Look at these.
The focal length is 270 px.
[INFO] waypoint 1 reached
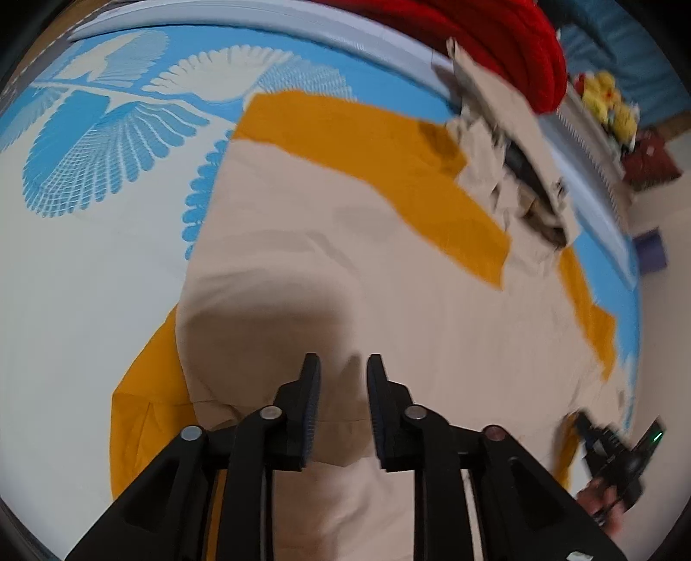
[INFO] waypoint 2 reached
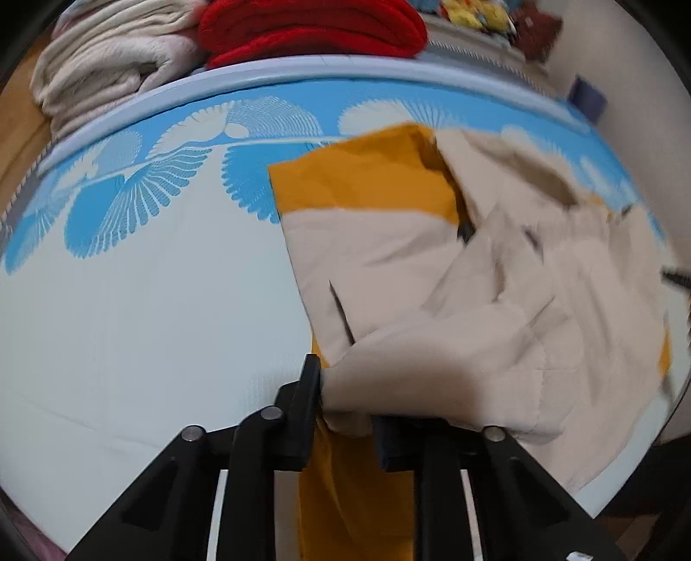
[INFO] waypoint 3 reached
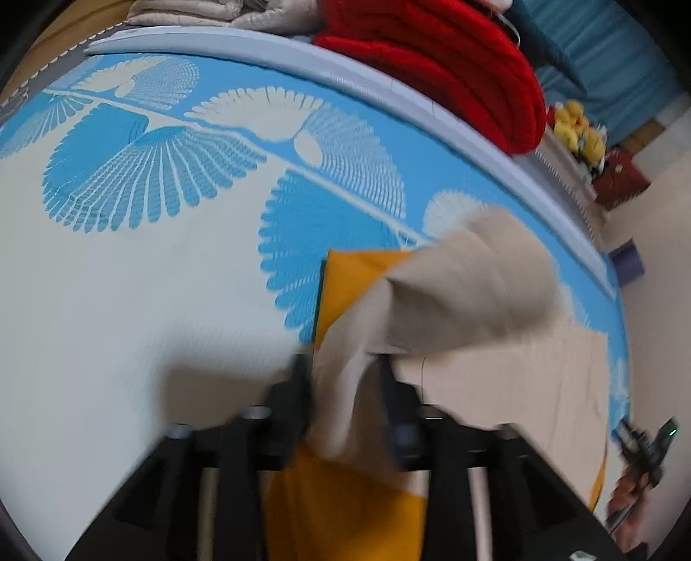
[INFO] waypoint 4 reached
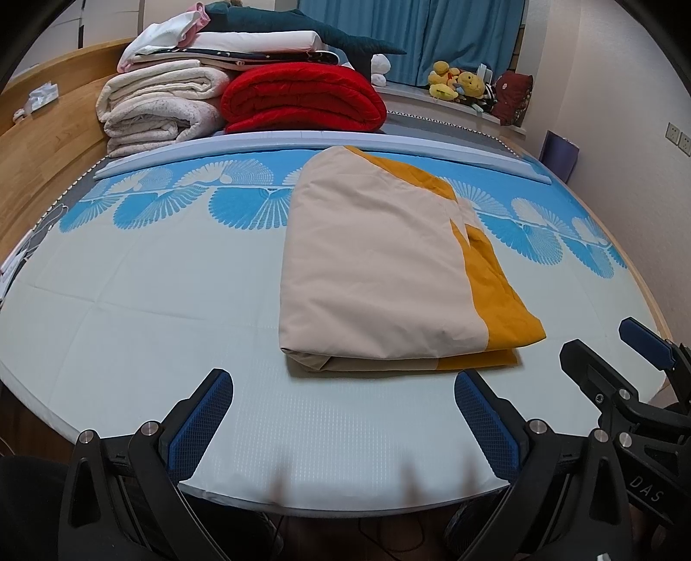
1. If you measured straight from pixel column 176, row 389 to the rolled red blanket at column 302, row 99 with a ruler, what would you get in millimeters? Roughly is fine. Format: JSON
{"value_mm": 878}
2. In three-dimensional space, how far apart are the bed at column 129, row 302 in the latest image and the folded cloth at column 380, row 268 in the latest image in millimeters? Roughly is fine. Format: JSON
{"value_mm": 359}
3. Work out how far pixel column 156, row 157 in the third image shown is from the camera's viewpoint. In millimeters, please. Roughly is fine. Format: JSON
{"value_mm": 171}
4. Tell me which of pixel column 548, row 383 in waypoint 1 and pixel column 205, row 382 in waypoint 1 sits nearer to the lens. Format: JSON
{"value": "pixel column 205, row 382 in waypoint 1"}
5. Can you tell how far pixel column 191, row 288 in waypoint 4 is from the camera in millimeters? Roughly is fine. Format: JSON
{"value_mm": 323}
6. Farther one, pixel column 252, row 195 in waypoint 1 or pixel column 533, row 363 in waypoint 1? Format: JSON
{"value": "pixel column 533, row 363 in waypoint 1"}
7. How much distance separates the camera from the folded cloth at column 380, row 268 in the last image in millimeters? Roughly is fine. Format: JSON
{"value_mm": 274}
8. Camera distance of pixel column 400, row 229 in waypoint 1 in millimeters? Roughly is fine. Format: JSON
{"value_mm": 196}
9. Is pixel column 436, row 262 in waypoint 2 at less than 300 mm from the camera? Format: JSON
{"value": true}
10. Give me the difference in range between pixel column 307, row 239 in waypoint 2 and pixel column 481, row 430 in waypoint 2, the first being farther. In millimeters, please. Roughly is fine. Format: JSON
{"value_mm": 136}
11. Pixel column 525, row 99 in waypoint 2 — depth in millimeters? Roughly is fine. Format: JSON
{"value_mm": 513}
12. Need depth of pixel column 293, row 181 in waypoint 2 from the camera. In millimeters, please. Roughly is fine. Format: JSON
{"value_mm": 224}
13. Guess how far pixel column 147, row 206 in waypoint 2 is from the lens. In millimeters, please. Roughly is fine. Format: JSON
{"value_mm": 230}
